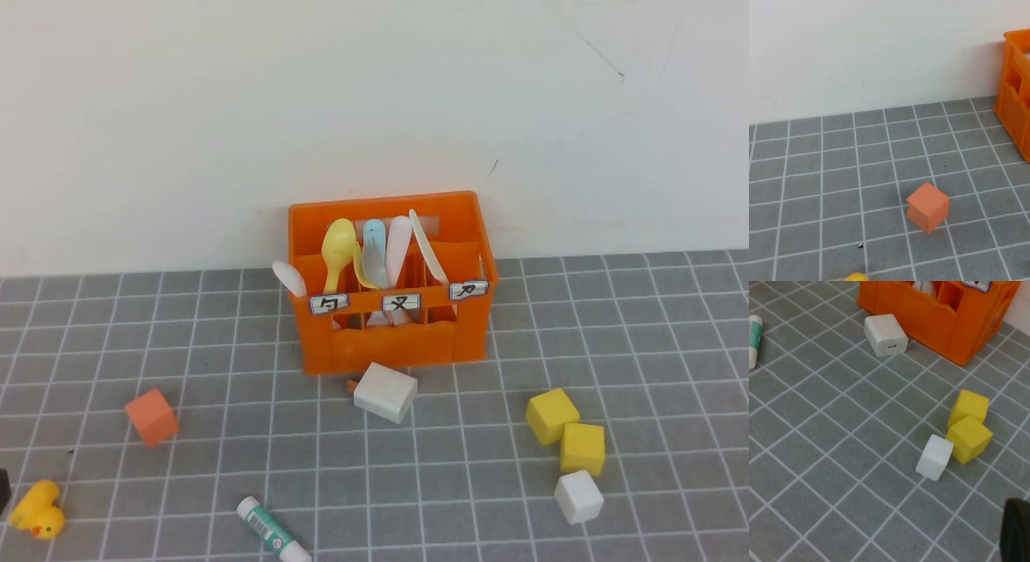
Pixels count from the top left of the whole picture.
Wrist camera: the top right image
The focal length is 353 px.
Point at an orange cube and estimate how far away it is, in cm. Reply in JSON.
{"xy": [928, 206], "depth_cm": 41.3}
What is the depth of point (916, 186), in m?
0.485
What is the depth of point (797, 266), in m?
0.402
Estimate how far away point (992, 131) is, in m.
0.566
